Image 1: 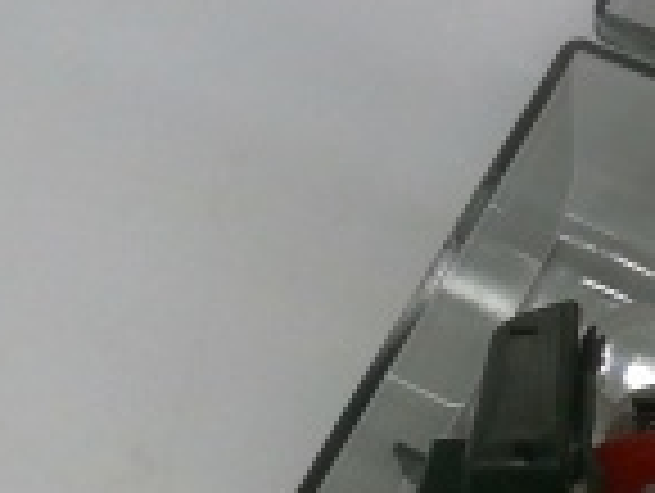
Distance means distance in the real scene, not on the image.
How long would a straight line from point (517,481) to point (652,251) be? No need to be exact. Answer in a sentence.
A straight line from point (517,481) to point (652,251) would be 10 cm long.

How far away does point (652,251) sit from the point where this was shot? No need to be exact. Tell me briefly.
Point (652,251) has a depth from the camera of 16 cm.

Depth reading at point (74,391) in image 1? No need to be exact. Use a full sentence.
The camera's distance to point (74,391) in image 1 comes out to 18 cm.

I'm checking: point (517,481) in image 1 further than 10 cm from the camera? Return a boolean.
False

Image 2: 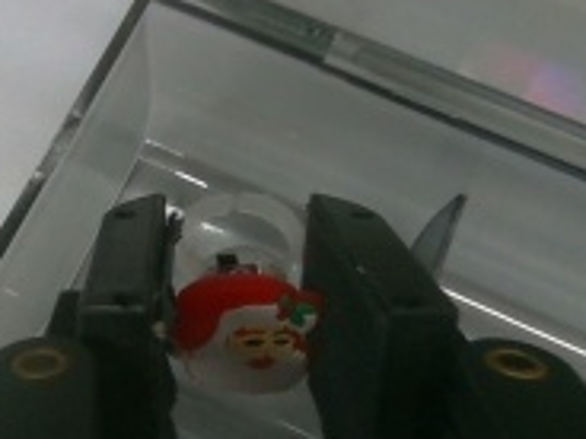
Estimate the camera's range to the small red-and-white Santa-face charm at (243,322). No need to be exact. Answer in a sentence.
The distance between the lens and the small red-and-white Santa-face charm at (243,322) is 9 cm.

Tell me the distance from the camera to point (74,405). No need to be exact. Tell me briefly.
Point (74,405) has a depth from the camera of 6 cm.

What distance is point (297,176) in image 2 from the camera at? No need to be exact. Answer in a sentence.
The photo places point (297,176) in image 2 at a depth of 14 cm.

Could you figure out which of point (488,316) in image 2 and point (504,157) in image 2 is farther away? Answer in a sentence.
Between point (504,157) in image 2 and point (488,316) in image 2, the one that lies farther from the camera is point (488,316) in image 2.

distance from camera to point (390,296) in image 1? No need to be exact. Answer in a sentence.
The range from the camera to point (390,296) in image 1 is 18 cm.

